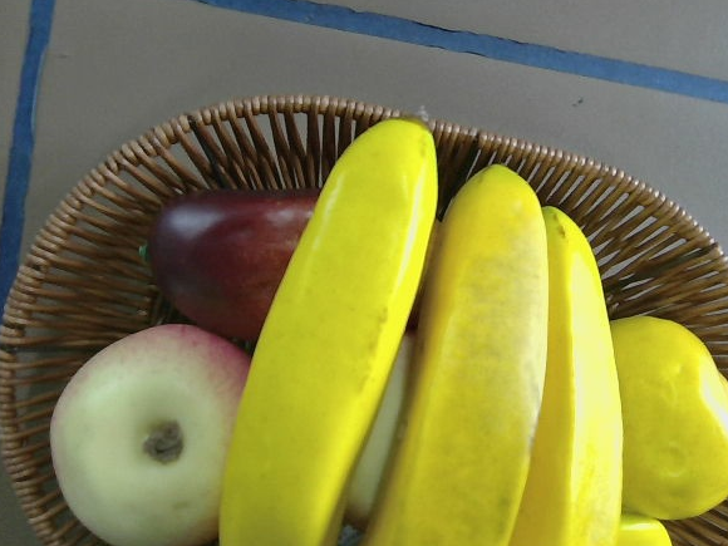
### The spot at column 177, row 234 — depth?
8.1 inches

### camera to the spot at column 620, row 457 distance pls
7.1 inches

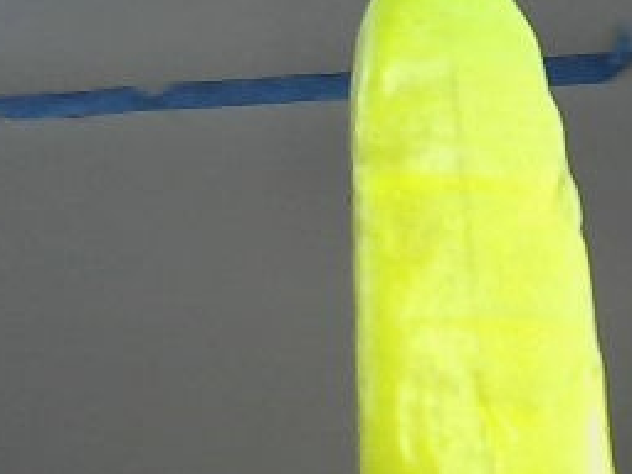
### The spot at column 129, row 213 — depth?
17.1 inches

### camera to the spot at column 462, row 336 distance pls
4.8 inches

